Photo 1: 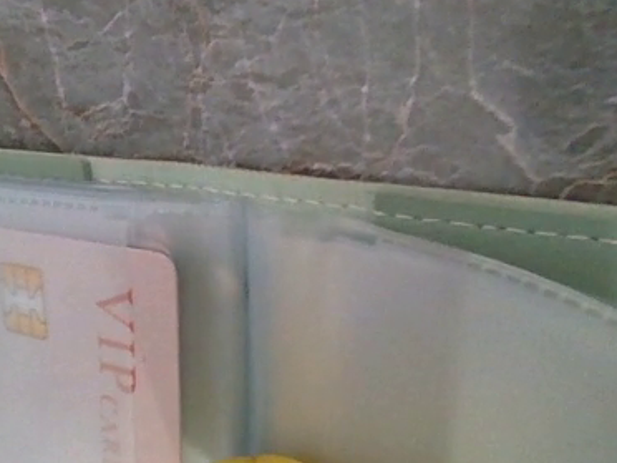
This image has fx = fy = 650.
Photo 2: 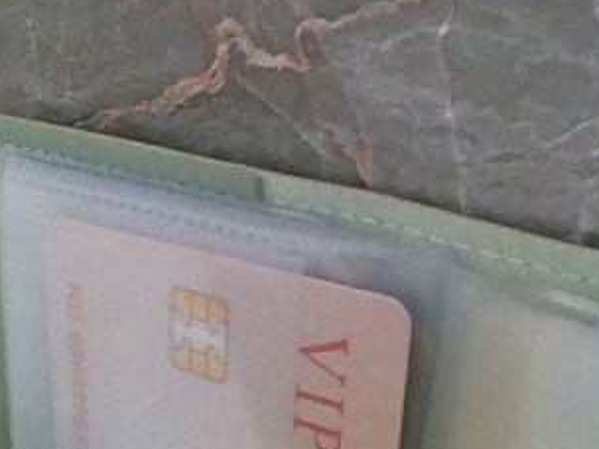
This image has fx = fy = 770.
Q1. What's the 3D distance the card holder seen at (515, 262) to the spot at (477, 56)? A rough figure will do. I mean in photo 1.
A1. roughly 23 millimeters

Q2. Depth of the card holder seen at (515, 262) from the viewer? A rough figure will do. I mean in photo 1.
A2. About 75 millimeters.

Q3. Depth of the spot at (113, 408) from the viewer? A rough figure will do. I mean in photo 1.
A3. It's roughly 101 millimeters from the lens.

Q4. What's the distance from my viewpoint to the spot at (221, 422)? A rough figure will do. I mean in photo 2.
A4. The spot at (221, 422) sits about 105 millimeters away.

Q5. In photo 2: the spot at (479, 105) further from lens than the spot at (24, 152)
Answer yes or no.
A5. no

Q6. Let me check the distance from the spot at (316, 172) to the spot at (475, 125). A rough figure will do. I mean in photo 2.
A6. Approximately 21 millimeters.

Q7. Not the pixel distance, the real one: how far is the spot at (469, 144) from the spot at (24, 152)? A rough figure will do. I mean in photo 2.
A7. The distance is about 74 millimeters.

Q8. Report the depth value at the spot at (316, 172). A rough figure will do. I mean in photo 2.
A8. 96 millimeters.

